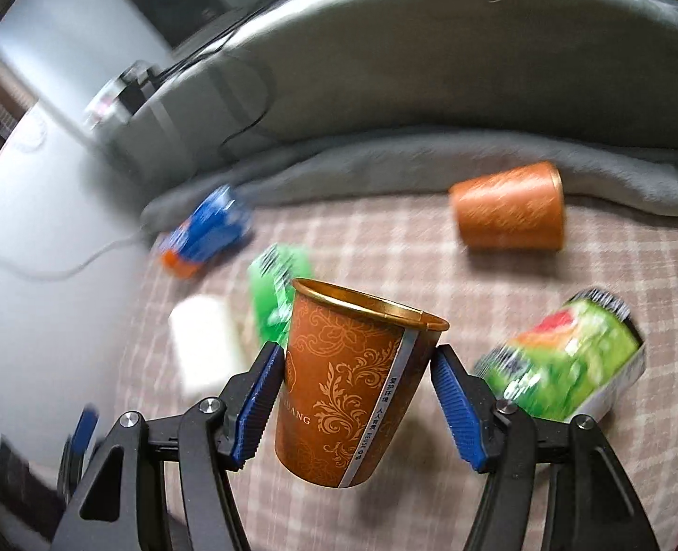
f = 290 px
How far is the spot at (131, 283) from where the picture was taken?
Answer: 491 millimeters.
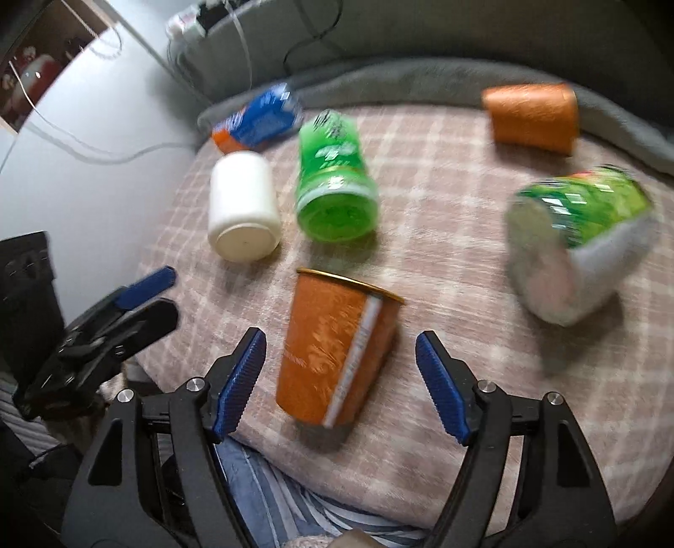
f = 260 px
How far is the spot at (188, 293) from where the picture was taken?
Answer: 285 millimeters.
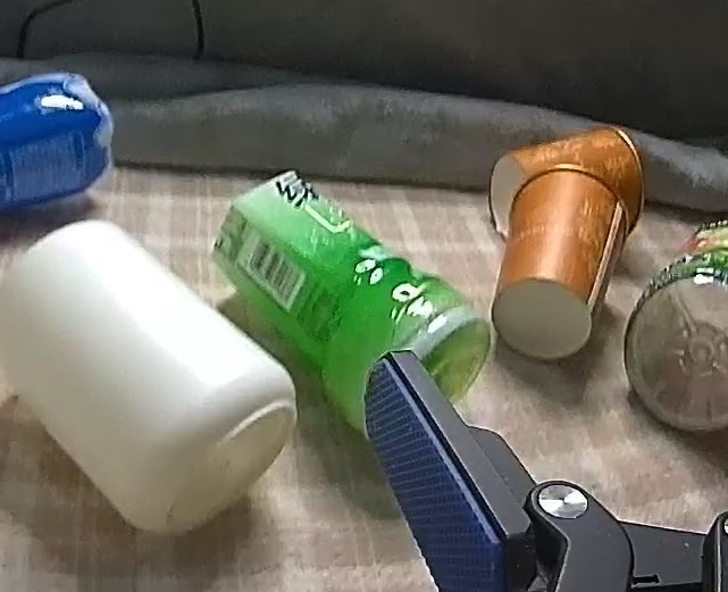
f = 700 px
How far is the spot at (554, 349) from where the picture was taken?
Answer: 350 millimeters.
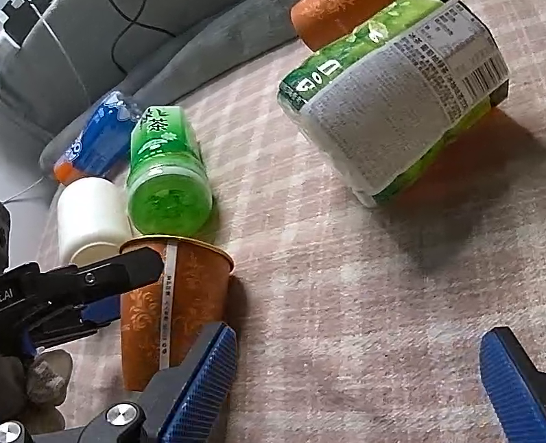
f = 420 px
How far is the spot at (20, 313) from where the picture was taken?
Answer: 169 millimeters.
